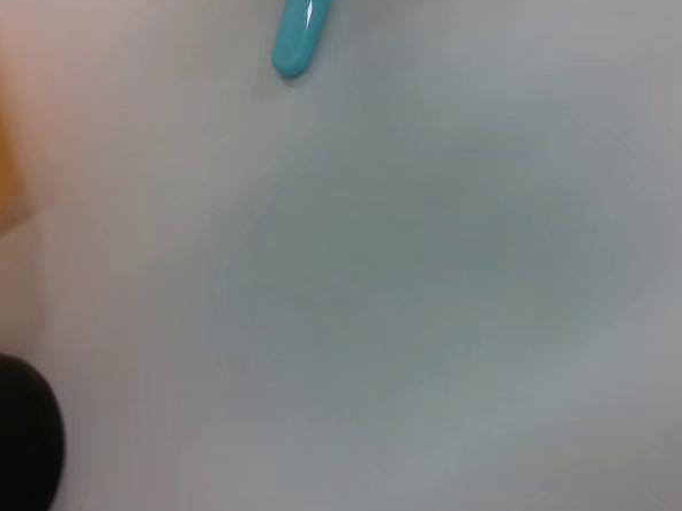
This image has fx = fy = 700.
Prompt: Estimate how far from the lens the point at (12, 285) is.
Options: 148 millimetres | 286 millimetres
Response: 286 millimetres

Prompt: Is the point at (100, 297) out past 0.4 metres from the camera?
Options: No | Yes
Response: No

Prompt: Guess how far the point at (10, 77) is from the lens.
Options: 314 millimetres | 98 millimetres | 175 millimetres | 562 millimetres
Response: 314 millimetres

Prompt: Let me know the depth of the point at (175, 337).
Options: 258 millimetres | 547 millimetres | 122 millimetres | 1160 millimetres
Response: 258 millimetres

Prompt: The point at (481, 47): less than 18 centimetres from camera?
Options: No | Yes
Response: No

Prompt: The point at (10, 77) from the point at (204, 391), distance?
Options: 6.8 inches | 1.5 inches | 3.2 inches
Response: 6.8 inches

